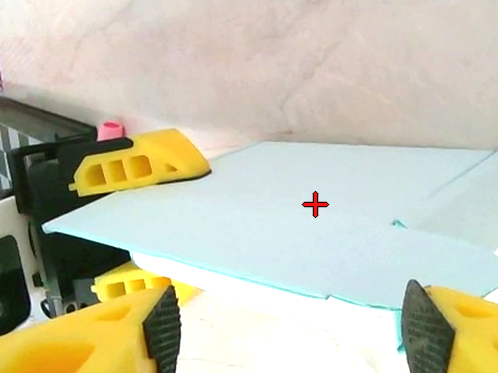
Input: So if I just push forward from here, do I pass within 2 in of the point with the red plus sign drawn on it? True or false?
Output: true
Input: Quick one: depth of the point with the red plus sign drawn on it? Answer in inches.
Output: 7.0 in
